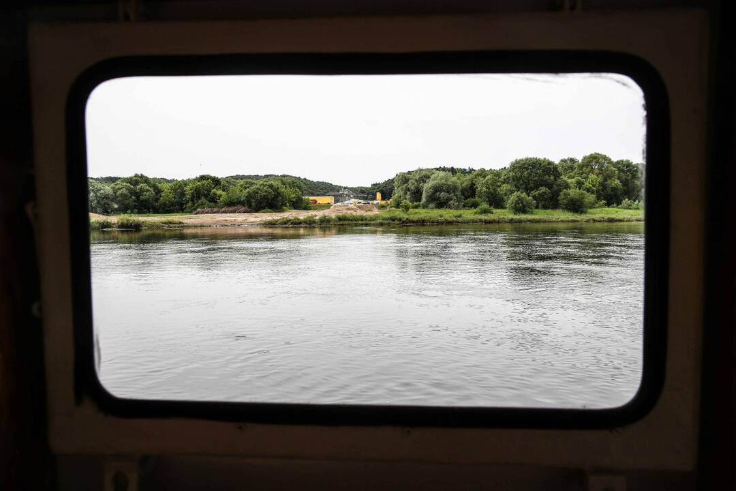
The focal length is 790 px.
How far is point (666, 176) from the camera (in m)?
1.05
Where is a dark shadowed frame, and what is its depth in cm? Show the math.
Position in the image: (384, 68)
Edges: (71, 232), (667, 236)
Span in the image = sqrt((667 - 71)**2 + (236 - 232)**2) = 596 px
True span ~ 80.0 cm
Depth = focal length * true span / span in the image = 790 * 80.0 / 596 = 106.0 cm
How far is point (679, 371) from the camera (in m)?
1.05
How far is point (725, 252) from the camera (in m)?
1.04
